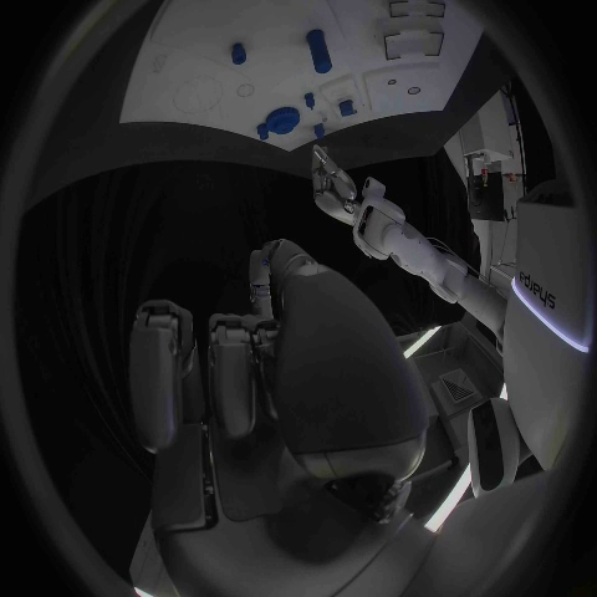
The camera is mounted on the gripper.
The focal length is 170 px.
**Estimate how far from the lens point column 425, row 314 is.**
roughly 124.0 centimetres

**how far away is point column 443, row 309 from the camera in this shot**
roughly 118.0 centimetres

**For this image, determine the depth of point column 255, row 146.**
roughly 31.5 centimetres

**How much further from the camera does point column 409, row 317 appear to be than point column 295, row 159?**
roughly 82.2 centimetres

